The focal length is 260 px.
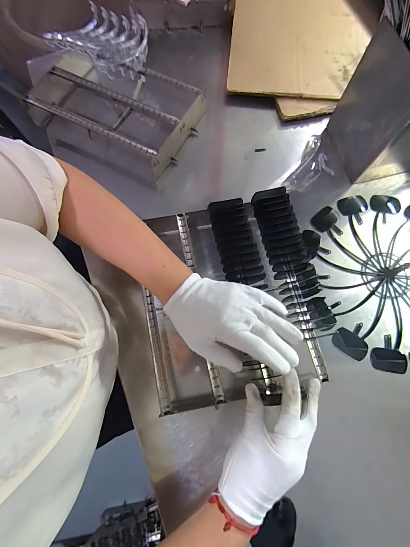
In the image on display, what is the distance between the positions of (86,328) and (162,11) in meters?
0.785

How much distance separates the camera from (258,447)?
0.278 m

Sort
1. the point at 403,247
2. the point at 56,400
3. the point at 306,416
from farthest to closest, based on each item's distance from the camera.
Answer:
the point at 403,247
the point at 306,416
the point at 56,400

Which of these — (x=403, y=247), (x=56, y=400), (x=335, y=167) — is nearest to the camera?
(x=56, y=400)

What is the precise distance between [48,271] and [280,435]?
0.979 feet

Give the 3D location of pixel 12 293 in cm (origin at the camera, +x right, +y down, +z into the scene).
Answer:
(-16.1, 1.7, 21.6)

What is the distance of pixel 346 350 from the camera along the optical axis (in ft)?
1.444

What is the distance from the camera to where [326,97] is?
1.856 feet

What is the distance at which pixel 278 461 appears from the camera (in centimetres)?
26.4

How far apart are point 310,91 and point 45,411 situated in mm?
724

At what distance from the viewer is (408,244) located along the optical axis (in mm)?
499

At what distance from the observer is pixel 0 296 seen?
20.6cm

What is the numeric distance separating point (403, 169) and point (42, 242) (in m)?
0.659

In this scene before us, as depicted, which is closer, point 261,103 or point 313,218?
point 313,218

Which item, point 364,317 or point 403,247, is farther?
point 403,247

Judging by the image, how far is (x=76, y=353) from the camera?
0.269 metres

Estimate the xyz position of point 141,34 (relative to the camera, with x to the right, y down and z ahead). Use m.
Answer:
(-0.133, -0.501, 0.548)

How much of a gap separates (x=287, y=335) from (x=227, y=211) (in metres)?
0.213

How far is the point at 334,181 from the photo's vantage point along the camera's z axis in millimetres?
553

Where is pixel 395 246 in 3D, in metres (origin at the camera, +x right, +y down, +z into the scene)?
(0.365, -0.052, 0.496)

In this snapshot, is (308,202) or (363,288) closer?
(363,288)

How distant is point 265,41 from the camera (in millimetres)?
668
